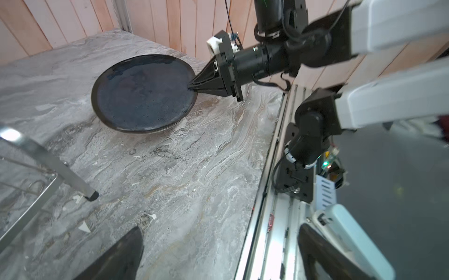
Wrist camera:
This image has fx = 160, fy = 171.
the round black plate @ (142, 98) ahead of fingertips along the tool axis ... 0.233 metres
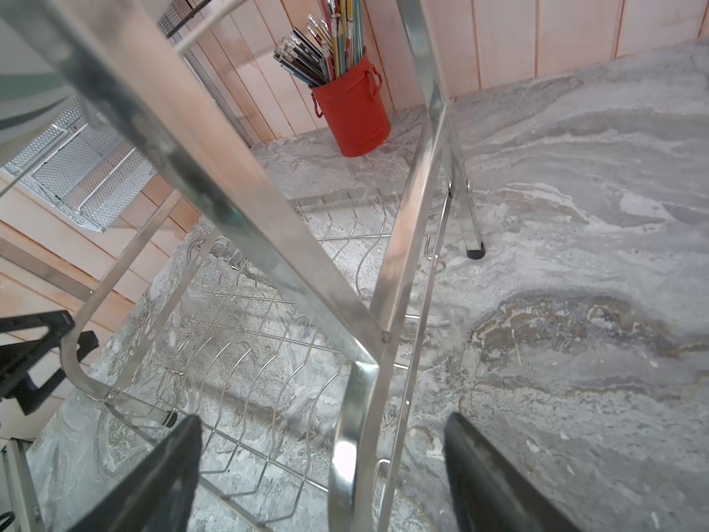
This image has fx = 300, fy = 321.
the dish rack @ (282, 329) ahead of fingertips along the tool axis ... 0.221 metres
